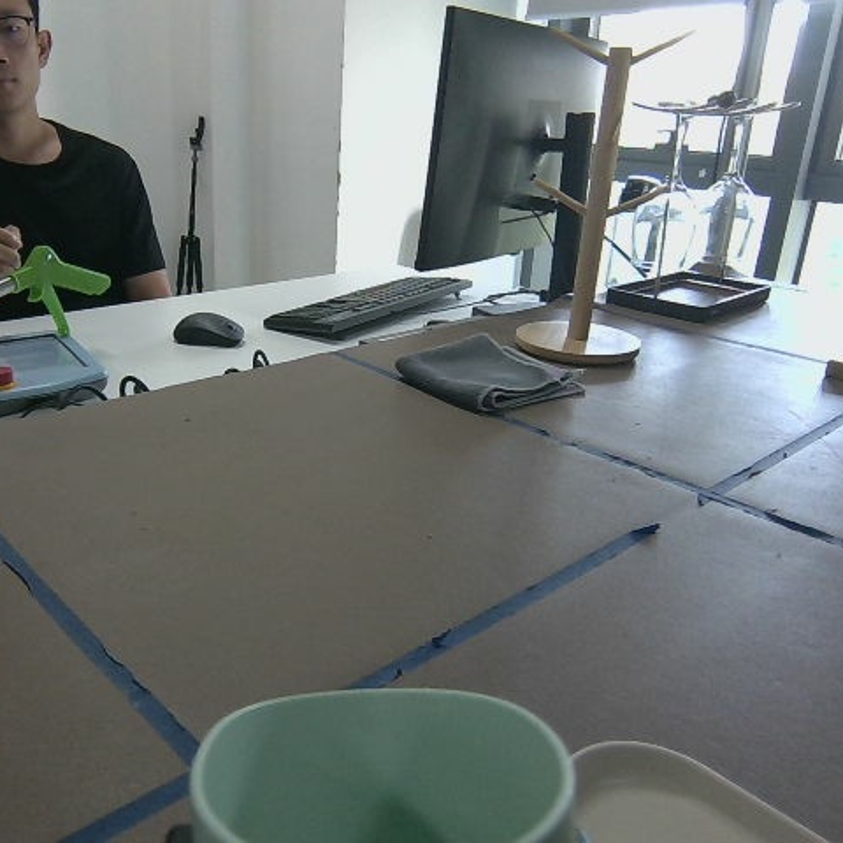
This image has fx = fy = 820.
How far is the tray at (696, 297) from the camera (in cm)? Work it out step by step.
Physical size ≈ 22.3 cm
Edges: (606, 296), (768, 296)
Size in the image = 768 - 606 = 162 px
Depth = focal length · physical size / size in the image = 820 · 22.3 / 162 = 112.9 cm
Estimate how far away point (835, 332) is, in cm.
96.1
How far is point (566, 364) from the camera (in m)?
0.814
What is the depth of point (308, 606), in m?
0.416
